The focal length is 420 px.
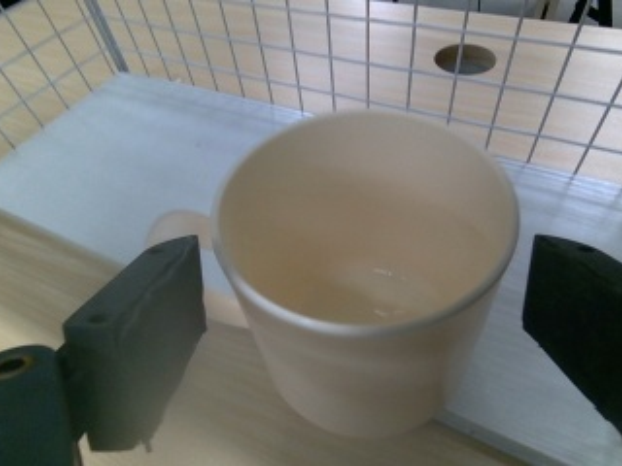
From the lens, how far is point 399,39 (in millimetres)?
376

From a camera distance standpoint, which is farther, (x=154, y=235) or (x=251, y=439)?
(x=154, y=235)

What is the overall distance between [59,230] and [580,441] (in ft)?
0.920

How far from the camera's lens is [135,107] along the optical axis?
1.086 ft

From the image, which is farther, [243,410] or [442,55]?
[442,55]

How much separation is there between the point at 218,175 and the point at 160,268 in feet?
0.634

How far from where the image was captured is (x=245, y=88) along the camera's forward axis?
1.140ft

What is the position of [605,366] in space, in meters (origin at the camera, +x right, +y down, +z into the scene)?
(0.055, 0.025, 0.076)

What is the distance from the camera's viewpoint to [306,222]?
169 millimetres

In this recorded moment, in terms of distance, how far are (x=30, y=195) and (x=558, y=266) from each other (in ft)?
1.000

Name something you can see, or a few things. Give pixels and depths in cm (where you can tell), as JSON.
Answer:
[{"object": "cream mug", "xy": [366, 263], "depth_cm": 18.8}, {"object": "white wire basket", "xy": [207, 59]}]

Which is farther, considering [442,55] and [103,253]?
[442,55]

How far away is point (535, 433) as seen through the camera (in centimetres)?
15.4

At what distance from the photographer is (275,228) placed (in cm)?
15.9

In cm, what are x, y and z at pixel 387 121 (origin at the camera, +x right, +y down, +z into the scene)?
(2.7, -3.9, 14.7)

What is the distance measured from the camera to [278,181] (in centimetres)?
15.3

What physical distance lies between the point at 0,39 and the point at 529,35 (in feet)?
1.812

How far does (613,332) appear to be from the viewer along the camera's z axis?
74 millimetres
